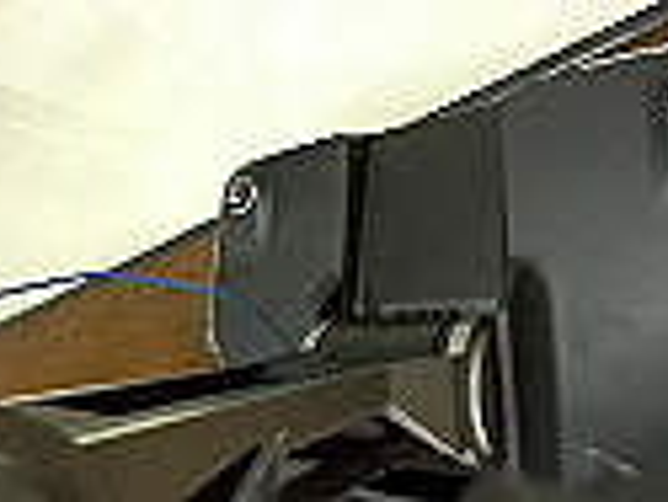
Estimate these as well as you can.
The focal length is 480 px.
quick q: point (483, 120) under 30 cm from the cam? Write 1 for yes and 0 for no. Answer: 0
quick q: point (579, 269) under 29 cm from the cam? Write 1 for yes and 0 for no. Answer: 0
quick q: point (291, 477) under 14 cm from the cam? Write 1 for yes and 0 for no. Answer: 0
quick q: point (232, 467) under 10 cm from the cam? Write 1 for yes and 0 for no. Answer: 0
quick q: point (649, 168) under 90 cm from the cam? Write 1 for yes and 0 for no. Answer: 1
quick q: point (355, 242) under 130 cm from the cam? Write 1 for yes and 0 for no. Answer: 1
